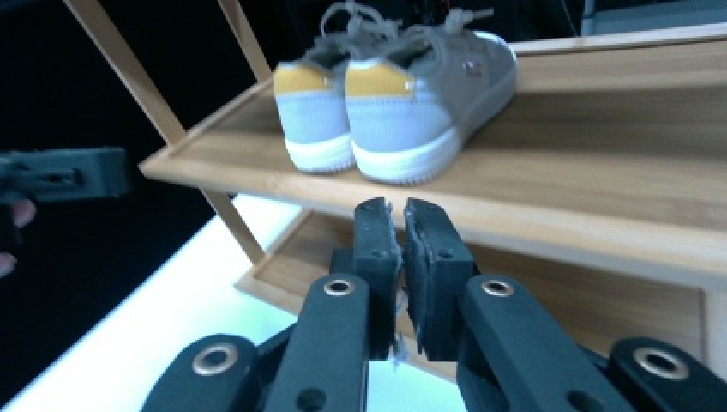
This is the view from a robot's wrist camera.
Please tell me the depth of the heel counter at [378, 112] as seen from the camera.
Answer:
0.196m
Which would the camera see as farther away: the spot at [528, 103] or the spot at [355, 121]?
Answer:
the spot at [528, 103]
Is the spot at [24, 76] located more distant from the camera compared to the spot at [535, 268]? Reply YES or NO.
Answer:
YES
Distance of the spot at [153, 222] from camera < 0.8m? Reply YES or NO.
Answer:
NO
